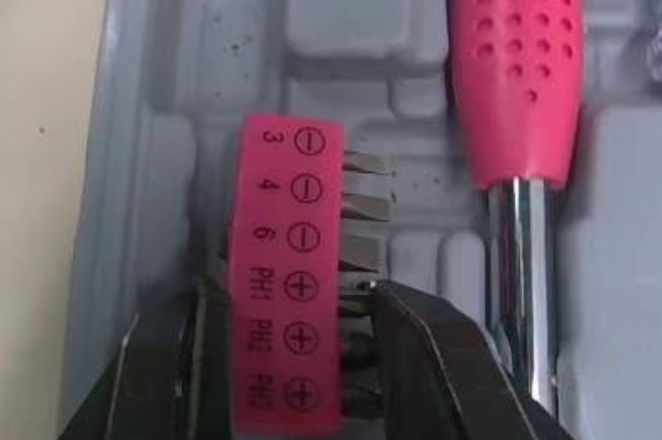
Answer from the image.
the pink bit holder width, estimated: 0.016 meters.
the pink bit holder length: 0.048 meters.
the dimpled hammer handle camera range: 0.104 meters.
camera depth of the pink bit holder: 0.098 meters.
